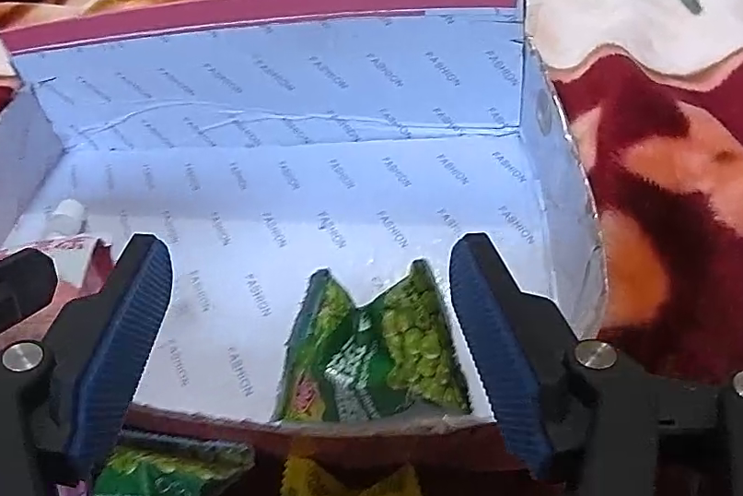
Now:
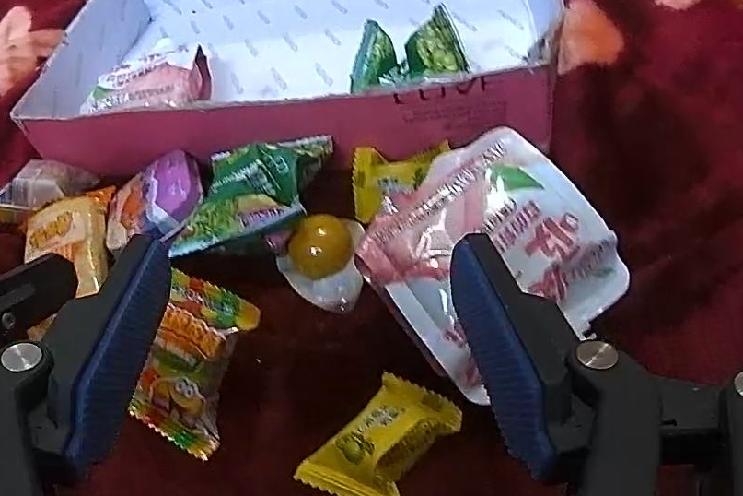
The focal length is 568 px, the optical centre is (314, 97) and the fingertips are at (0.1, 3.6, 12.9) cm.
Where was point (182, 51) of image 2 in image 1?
[77, 244]
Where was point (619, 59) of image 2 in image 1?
[661, 315]
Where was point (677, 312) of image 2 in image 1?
out of view
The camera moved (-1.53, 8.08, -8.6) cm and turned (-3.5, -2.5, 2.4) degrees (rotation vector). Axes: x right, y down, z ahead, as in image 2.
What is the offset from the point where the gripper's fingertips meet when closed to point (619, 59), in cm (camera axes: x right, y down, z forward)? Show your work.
Match in image 1: (661, 315)
Lens distortion: too large to triangulate
Depth ≈ 24.6 cm
Right of the camera ≈ 14.8 cm
Down from the camera ≈ -1.8 cm
Offset = (right, down, depth) − fingertips = (14.8, -1.8, 24.6) − (0.1, 3.6, 12.9) = (14.7, -5.4, 11.7) cm
If I closed now, would that point be between the fingertips? no
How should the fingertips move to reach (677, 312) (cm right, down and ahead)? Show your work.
Match in image 1: out of view, so can't triangulate
Depth ≈ 14.5 cm
Right of the camera ≈ 11.7 cm
Down from the camera ≈ 6.9 cm
Offset = (right, down, depth) − fingertips = (11.7, 6.9, 14.5) − (0.1, 3.6, 12.9) = (11.6, 3.3, 1.6) cm
If I closed now, would that point be between the fingertips? no
